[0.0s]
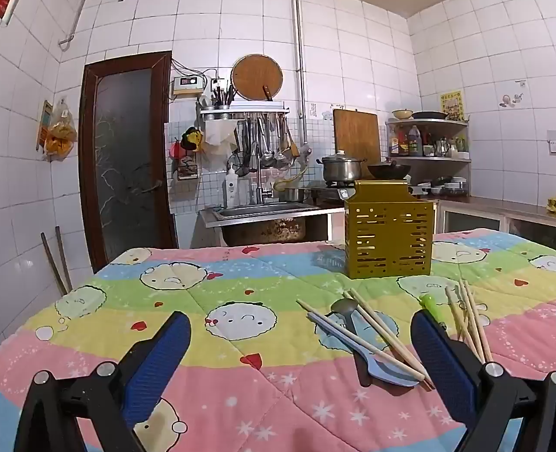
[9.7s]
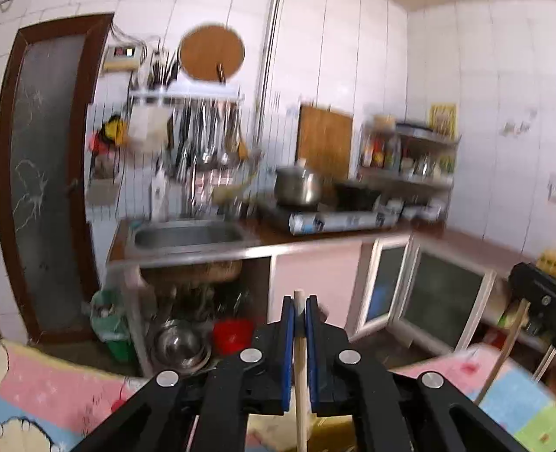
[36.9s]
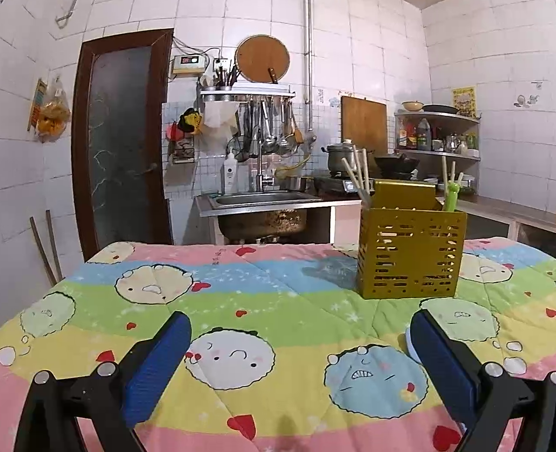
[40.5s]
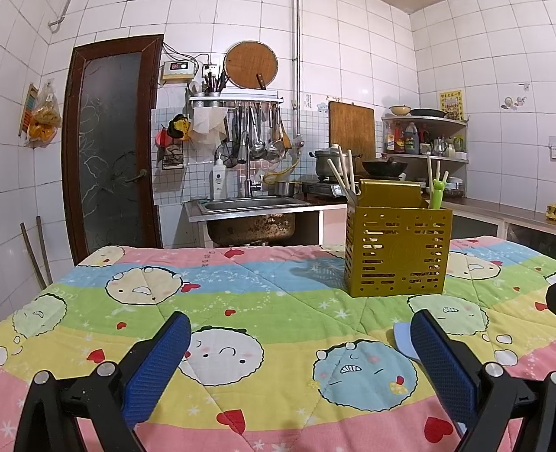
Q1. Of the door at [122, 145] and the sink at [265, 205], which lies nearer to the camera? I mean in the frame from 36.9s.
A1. sink

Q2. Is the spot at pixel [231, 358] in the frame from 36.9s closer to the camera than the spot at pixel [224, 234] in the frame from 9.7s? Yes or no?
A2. Yes.

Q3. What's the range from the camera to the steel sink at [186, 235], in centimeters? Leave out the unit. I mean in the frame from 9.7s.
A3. 106.8

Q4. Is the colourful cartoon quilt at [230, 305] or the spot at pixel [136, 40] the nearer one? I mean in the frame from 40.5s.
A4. colourful cartoon quilt at [230, 305]

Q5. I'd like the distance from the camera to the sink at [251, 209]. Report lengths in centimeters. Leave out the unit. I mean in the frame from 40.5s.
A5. 118.0

